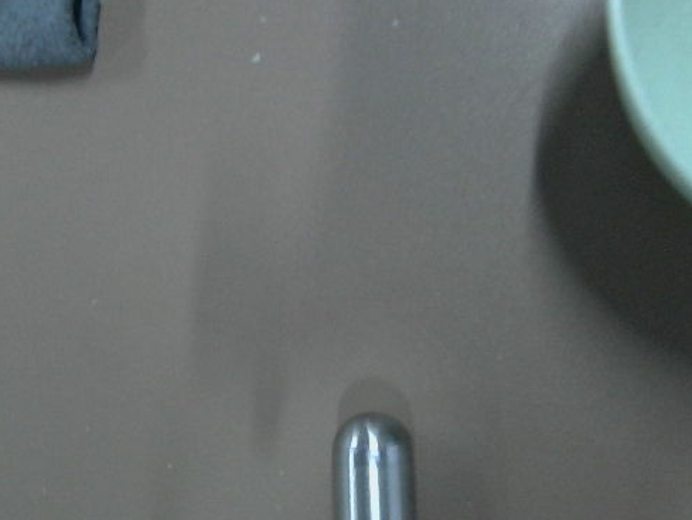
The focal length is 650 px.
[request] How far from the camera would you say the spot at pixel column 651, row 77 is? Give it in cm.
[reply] 16.0 centimeters
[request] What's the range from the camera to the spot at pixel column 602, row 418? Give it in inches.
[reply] 7.6 inches
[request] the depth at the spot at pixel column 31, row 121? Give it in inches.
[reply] 9.3 inches
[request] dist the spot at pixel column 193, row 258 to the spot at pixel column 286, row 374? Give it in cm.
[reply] 5.1 centimeters
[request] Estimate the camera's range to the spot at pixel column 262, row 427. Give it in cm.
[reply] 21.2 centimeters
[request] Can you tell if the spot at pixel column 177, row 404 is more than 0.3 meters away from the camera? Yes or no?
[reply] No
